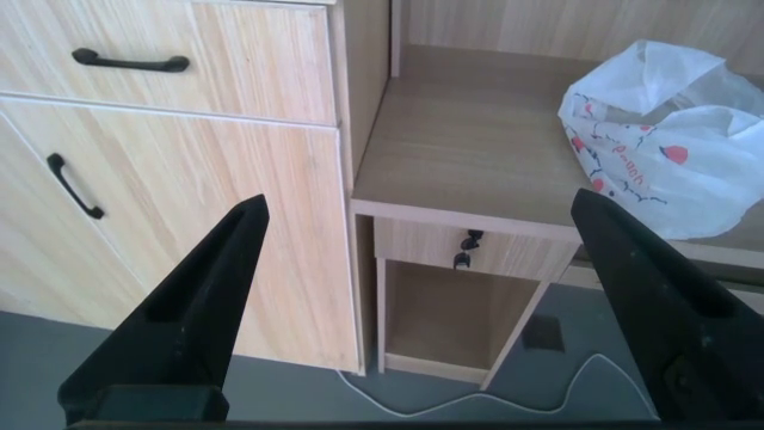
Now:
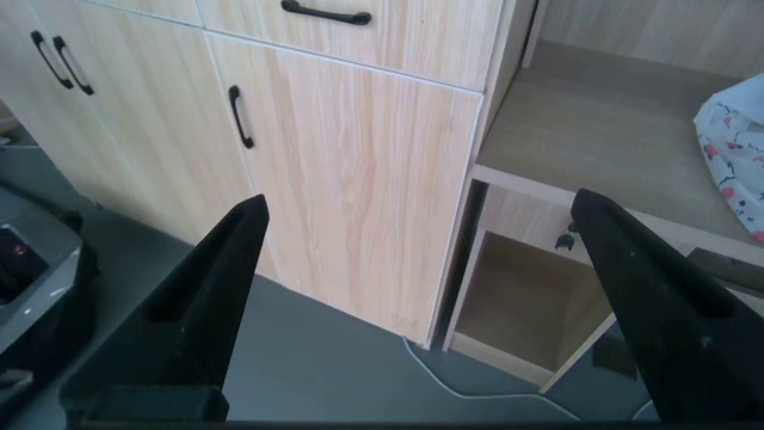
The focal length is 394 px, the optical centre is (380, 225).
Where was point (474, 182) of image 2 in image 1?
[357, 216]
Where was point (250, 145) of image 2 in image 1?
[98, 214]
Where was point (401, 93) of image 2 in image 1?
[250, 138]
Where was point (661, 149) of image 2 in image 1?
[536, 147]
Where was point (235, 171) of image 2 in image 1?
[94, 241]
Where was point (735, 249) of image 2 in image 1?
hidden
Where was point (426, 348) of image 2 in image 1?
[362, 374]
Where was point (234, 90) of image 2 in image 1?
[55, 158]
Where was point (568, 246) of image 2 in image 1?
[466, 263]
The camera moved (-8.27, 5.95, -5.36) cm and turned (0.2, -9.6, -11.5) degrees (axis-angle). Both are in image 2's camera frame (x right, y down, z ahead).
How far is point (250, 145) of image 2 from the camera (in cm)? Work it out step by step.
Same point in image 1: (98, 214)
Lens distortion: small
Without the rotation = (98, 214) rotated by (-0.2, 9.6, 11.5) degrees = (194, 172)
Parallax in x = 194 - 250 = -56 px
Pixels from centre = 194 - 380 = -186 px
Depth = (focal length * move right - pixels from centre * move ahead) / parallax = (394 * (-8.27) - (-186) * (-5.36)) / (-56) = (-3258.38 - 996.96) / (-56) = -4255.34 / (-56) = 76.0 cm
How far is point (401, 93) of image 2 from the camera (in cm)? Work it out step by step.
Same point in image 1: (250, 138)
Lens distortion: small
Without the rotation = (250, 138) rotated by (-0.2, 9.6, 11.5) degrees = (338, 126)
Parallax in x = 338 - 401 = -63 px
Pixels from centre = 338 - 380 = -42 px
Depth = (focal length * move right - pixels from centre * move ahead) / parallax = (394 * (-8.27) - (-42) * (-5.36)) / (-63) = (-3258.38 - 225.12) / (-63) = -3483.5 / (-63) = 55.3 cm
